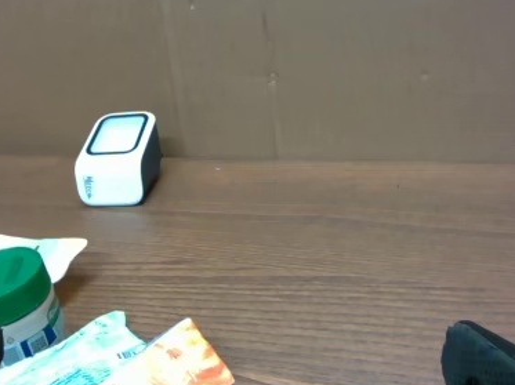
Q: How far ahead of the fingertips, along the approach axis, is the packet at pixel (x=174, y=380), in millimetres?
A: 126 mm
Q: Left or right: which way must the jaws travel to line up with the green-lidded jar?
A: Left
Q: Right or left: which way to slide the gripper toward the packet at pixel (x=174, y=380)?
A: Left
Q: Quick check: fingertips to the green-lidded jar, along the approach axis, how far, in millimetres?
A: 168 mm
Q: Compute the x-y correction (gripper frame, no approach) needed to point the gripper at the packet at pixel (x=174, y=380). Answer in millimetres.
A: Left 35 mm; down 156 mm
